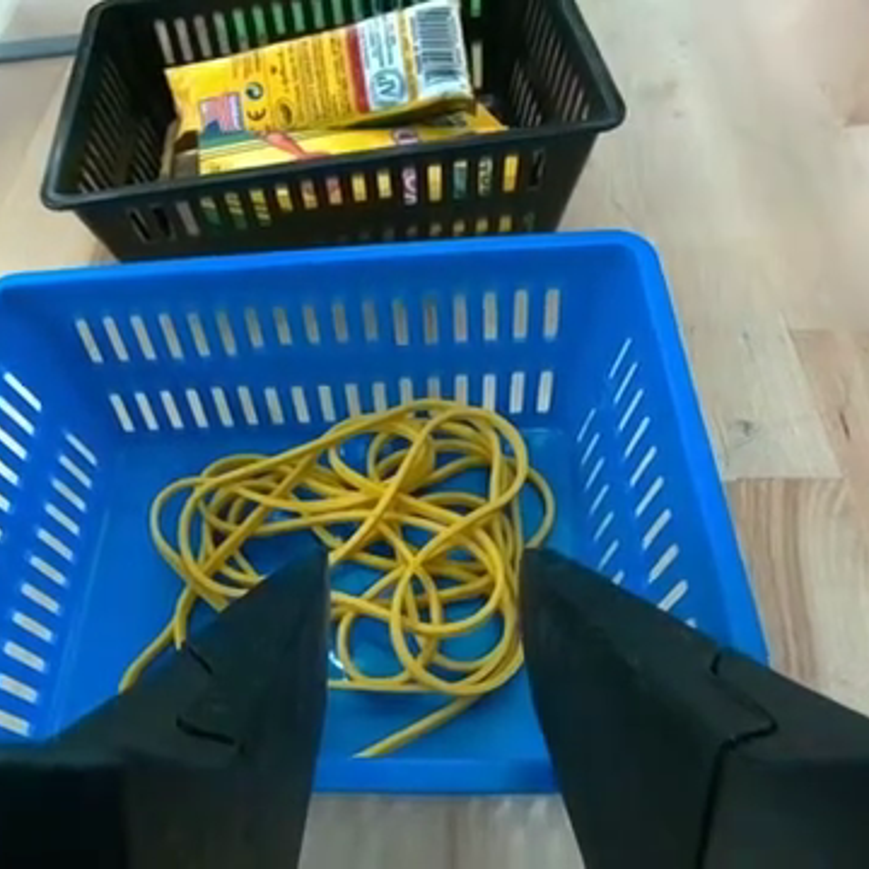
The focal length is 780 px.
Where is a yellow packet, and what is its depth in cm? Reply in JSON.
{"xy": [363, 73], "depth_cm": 23.2}
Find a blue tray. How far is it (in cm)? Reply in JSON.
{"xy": [133, 370], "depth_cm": 19.8}
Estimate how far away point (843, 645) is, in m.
0.169
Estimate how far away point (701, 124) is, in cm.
27.8
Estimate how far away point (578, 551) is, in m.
0.187
